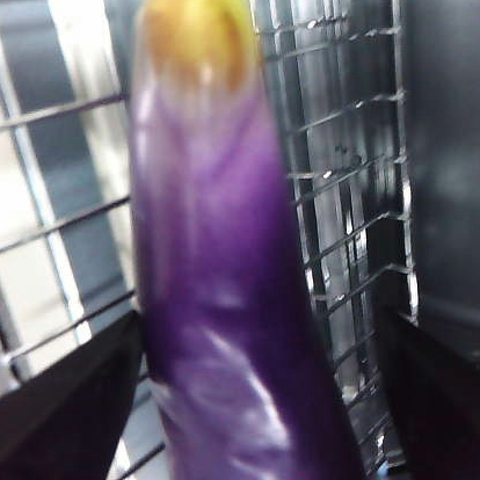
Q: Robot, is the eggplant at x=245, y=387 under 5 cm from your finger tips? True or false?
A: true
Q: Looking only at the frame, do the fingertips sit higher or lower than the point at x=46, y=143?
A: lower
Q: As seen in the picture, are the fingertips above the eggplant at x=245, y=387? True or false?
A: true
